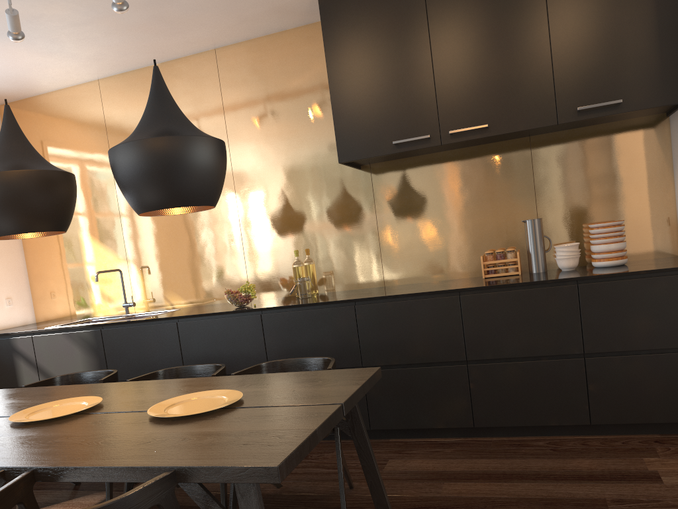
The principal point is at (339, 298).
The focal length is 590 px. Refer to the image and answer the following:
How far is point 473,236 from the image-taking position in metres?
3.96

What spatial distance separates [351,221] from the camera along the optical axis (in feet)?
13.8

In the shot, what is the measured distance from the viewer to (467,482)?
2.84 meters

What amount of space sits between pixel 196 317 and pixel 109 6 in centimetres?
195

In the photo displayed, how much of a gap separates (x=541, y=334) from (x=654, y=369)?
589 millimetres

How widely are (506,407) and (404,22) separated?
2.33m

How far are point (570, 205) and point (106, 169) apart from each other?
3.57m

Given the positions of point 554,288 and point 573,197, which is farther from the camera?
point 573,197

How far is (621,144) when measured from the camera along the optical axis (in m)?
3.62

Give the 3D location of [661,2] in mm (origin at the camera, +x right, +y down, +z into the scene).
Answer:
(1686, -1543, 3059)

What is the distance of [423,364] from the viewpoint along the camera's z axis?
137 inches

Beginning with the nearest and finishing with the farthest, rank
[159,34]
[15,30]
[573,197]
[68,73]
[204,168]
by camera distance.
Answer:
1. [204,168]
2. [15,30]
3. [573,197]
4. [159,34]
5. [68,73]

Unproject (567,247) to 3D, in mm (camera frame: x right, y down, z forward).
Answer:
(1385, -310, 3555)

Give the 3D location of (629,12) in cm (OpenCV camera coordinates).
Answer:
(154, -152, 311)

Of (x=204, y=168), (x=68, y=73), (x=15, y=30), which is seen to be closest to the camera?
(x=204, y=168)

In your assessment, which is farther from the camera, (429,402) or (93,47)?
(93,47)

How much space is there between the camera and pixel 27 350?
4370mm

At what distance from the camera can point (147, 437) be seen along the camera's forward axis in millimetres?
1887

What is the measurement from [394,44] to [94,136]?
8.77 feet

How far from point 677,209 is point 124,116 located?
403 centimetres

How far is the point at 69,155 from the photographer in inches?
192

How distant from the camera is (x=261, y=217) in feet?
14.5
